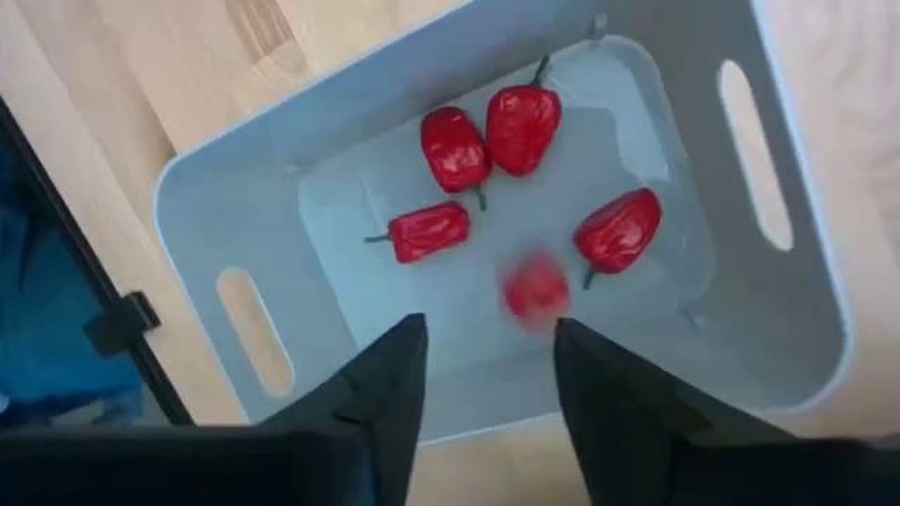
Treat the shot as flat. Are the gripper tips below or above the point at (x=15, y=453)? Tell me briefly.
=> The gripper tips appear above the point at (x=15, y=453) in the shot.
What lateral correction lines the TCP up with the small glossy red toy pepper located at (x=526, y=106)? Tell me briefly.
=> Close to 0.8 inches right.
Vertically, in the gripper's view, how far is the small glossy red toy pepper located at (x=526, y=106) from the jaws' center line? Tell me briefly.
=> Around 1.9 inches up, I think.
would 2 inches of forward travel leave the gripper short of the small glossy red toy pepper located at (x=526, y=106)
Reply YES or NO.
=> YES
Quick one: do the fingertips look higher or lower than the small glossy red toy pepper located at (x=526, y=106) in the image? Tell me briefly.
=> The fingertips are lower in the image.
